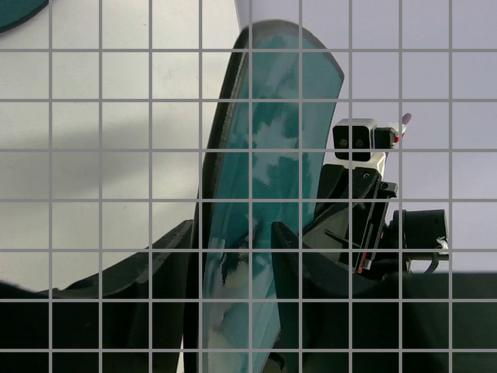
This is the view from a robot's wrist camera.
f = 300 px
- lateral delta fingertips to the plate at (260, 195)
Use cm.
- right: 1.3 cm
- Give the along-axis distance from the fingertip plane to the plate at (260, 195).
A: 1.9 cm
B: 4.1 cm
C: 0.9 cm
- C
